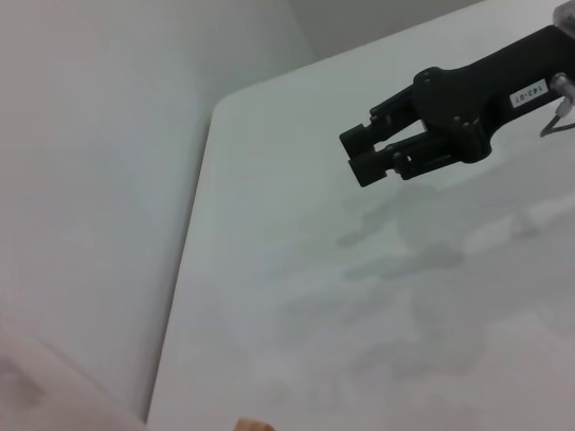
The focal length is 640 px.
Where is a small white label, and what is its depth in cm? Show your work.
Pixel: (534, 91)
Opposite edges: (512, 102), (546, 85)
Apparent size = √((546 - 512)² + (102 - 85)²) = 38 px
Actual size ≈ 1.9 cm
Distance = focal length · actual size / apparent size = 640 · 1.9 / 38 = 32.0 cm
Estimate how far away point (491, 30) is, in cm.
58.0
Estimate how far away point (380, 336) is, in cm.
39.8
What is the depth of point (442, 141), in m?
0.353
